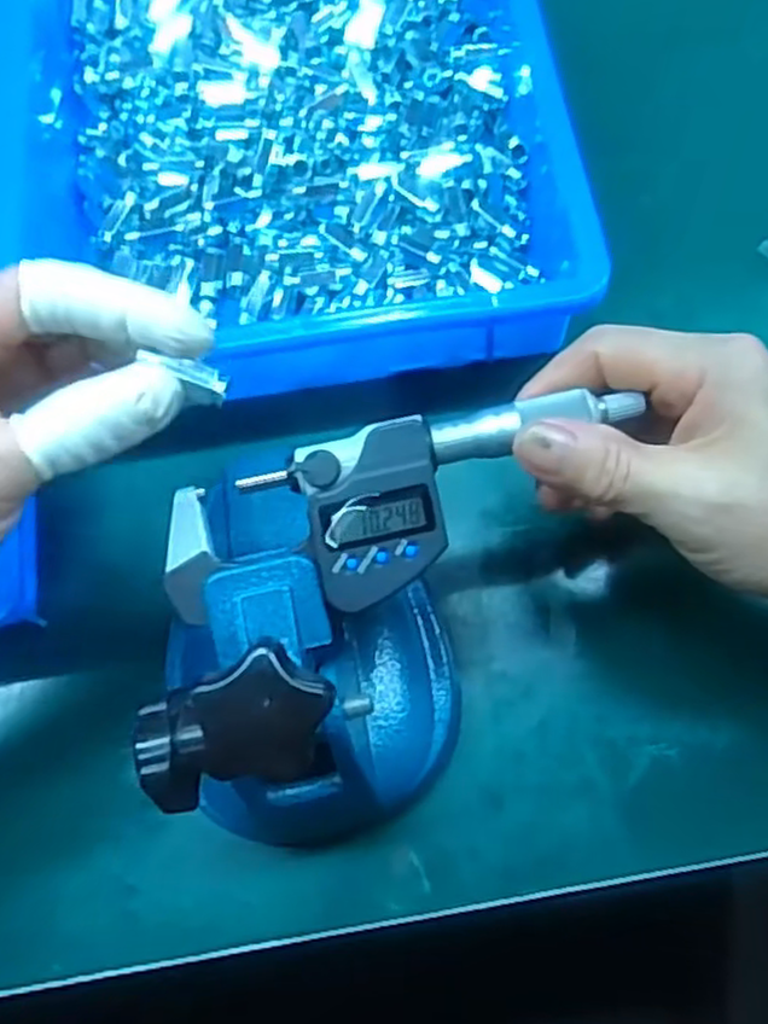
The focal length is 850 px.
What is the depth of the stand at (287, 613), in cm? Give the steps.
Endpoints: (270, 453), (270, 845)
Actual size ~ 13.2 cm
Apparent size = 845 - 453 = 392 px
Distance = focal length * actual size / apparent size = 850 * 13.2 / 392 = 28.6 cm
